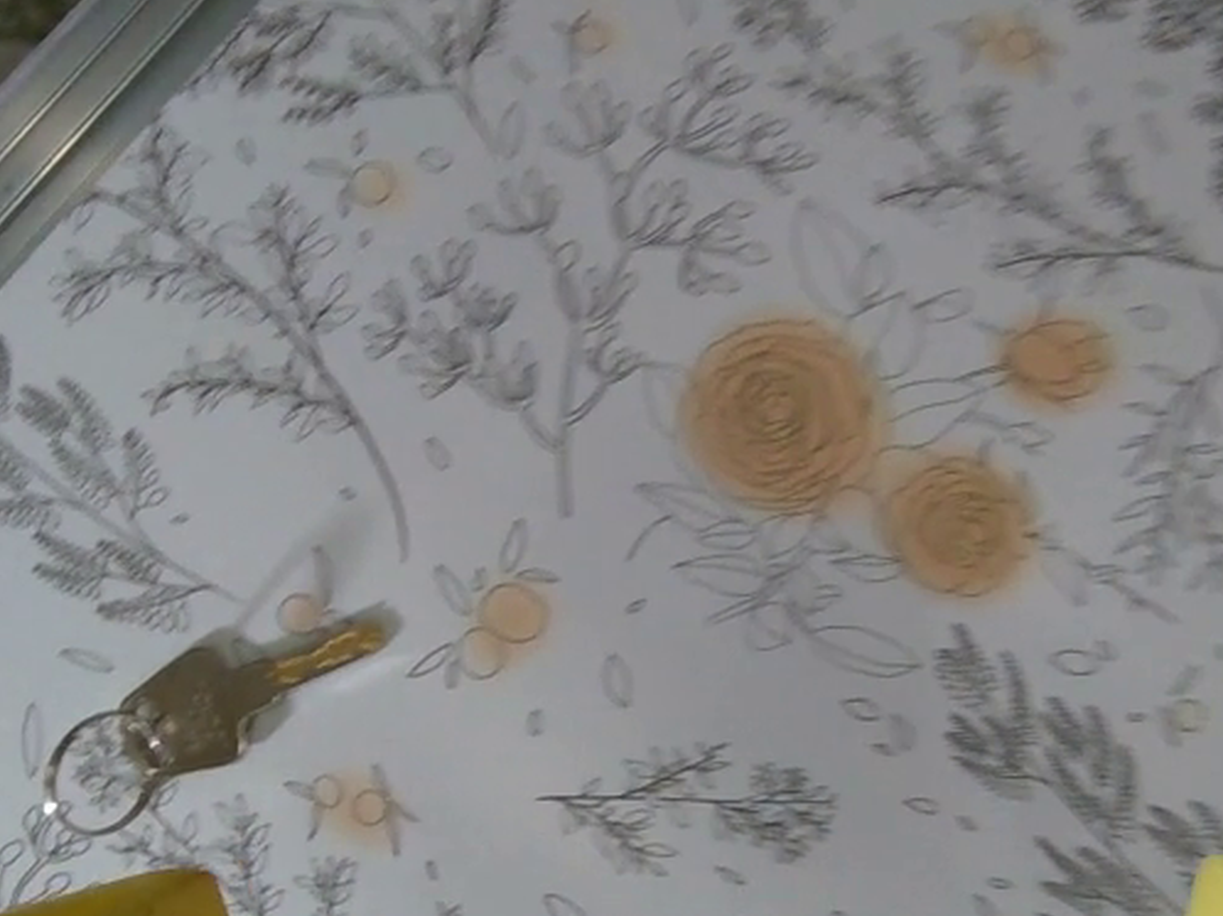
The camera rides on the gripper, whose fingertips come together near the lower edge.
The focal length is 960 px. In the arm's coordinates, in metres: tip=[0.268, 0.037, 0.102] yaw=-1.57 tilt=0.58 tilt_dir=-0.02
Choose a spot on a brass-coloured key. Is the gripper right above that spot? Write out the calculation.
Brass-coloured key: pixel (264, 679)
Going straight down, the gripper lands at: (698, 799)
Offset right in the image ≈ -0.085 m
Offset up in the image ≈ 0.024 m
Image right, in the arm's axes = (cos(yaw), sin(yaw)) = (cos(-1.57), sin(-1.57)) = (0.001, -1.000)
Image up, in the arm's axes = (-sin(yaw), cos(yaw)) = (1.000, 0.001)
Move = offset right · image right + offset up · image up = -0.085 · (0.001, -1.000) + 0.024 · (1.000, 0.001) = (0.024, 0.085) m
Goal = tip + move = (0.268, 0.037) + (0.024, 0.085) = (0.292, 0.122) m
Distance to move = √(0.024² + 0.085²) = 0.088 m
Lined up (within 0.02 m)? 0.088 ≥ 0.02, so no
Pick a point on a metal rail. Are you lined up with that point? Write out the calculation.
Metal rail: pixel (42, 124)
Going straight down, the gripper lands at: (698, 799)
Offset right in the image ≈ -0.140 m
Offset up in the image ≈ 0.144 m
Image right, in the arm's axes = (cos(yaw), sin(yaw)) = (cos(-1.57), sin(-1.57)) = (0.001, -1.000)
Image up, in the arm's axes = (-sin(yaw), cos(yaw)) = (1.000, 0.001)
Move = offset right · image right + offset up · image up = -0.140 · (0.001, -1.000) + 0.144 · (1.000, 0.001) = (0.144, 0.140) m
Goal = tip + move = (0.268, 0.037) + (0.144, 0.140) = (0.412, 0.177) m
Distance to move = √(0.144² + 0.140²) = 0.201 m
Lined up (within 0.02 m)? 0.201 ≥ 0.02, so no
